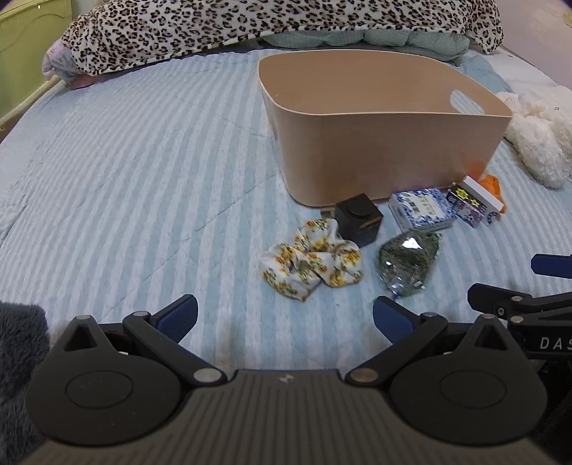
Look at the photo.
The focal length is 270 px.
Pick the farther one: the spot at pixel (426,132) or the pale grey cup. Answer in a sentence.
I can't spot any pale grey cup.

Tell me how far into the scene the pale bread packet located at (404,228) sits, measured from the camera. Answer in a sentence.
I can't find the pale bread packet in this picture.

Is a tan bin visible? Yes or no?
yes

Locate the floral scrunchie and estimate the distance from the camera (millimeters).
(311,261), 212 mm

